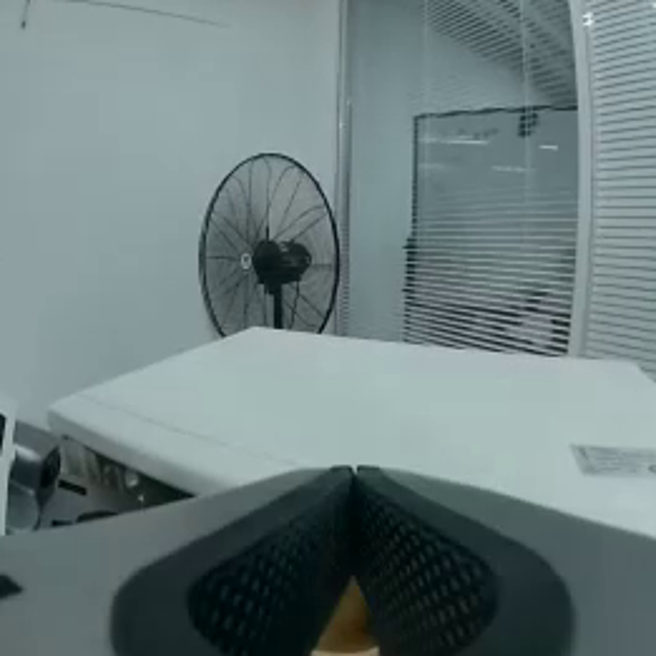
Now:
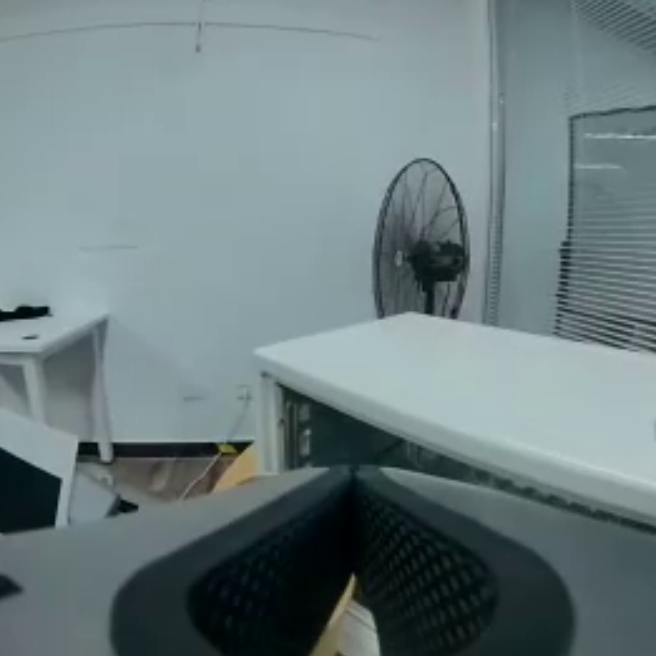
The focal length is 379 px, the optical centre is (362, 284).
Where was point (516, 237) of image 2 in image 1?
[360, 235]
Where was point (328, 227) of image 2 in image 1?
[161, 229]
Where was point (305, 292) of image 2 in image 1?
[139, 303]
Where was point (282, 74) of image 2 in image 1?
[114, 57]
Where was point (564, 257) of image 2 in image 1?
[410, 253]
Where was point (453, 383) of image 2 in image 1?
[317, 423]
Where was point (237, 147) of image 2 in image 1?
[58, 138]
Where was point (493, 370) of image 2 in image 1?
[362, 396]
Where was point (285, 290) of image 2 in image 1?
[115, 302]
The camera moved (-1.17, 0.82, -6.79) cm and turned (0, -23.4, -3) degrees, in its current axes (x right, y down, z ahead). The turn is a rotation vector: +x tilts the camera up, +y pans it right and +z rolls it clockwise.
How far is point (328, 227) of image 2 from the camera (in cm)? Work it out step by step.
In image 1: (161, 229)
Lens distortion: too large to triangulate
Estimated depth ≈ 176.1 cm
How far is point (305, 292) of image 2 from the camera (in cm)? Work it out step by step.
In image 1: (139, 303)
Lens distortion: too large to triangulate
Estimated depth ≈ 177.6 cm
